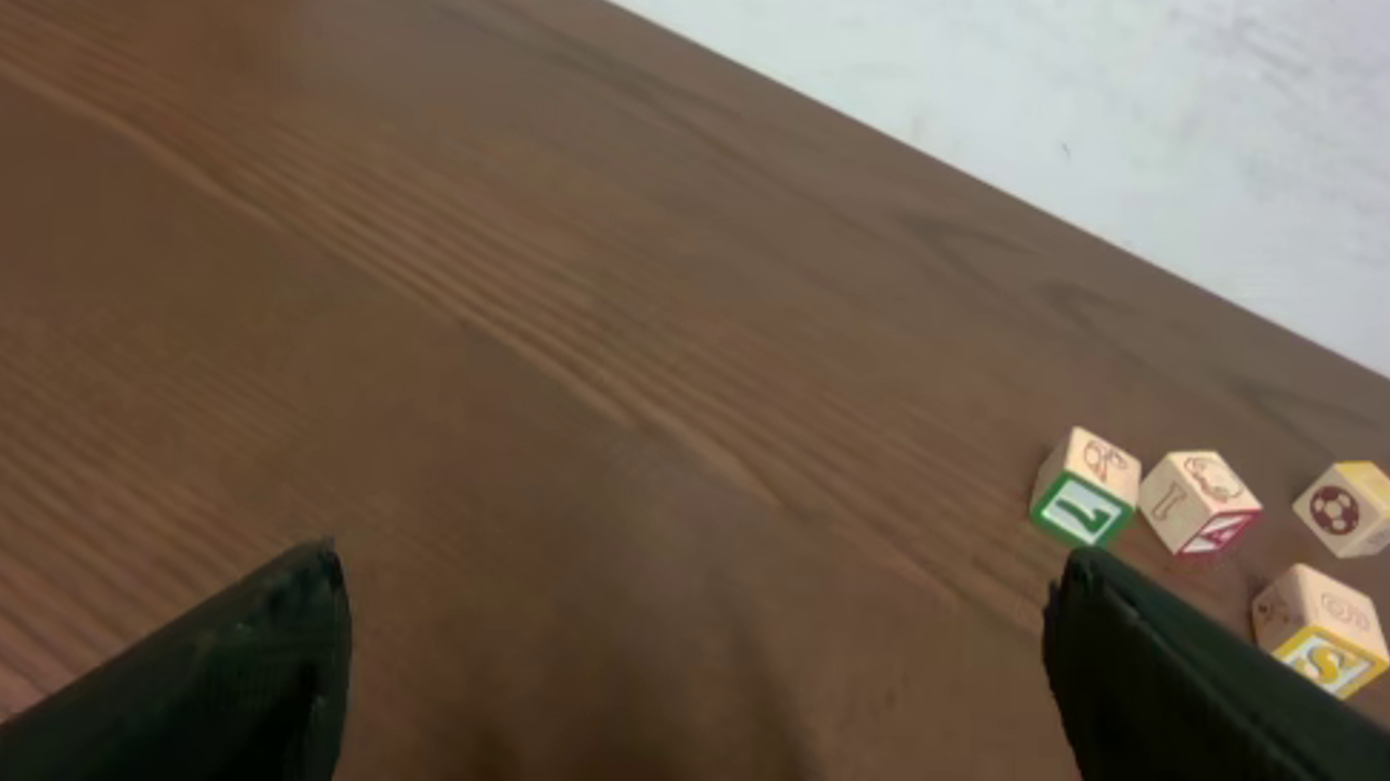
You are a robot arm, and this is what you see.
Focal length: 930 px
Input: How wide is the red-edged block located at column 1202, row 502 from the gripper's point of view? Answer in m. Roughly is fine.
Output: Best guess: 0.04 metres.
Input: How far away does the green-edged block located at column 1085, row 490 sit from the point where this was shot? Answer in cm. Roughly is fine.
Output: It's about 35 centimetres away.
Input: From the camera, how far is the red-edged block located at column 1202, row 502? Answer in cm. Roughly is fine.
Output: The red-edged block located at column 1202, row 502 sits about 36 centimetres away.
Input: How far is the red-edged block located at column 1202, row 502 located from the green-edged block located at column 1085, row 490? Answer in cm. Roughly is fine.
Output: Close to 5 centimetres.
